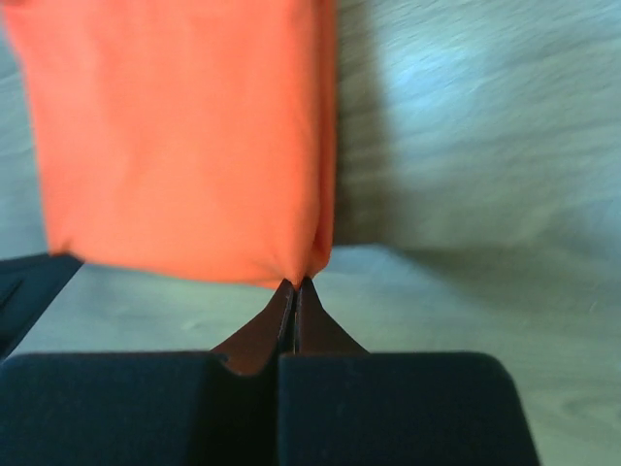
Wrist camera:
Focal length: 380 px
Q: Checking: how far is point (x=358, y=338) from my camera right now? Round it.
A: 19 centimetres
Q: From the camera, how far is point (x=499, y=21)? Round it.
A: 12 centimetres
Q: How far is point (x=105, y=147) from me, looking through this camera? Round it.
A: 24 centimetres
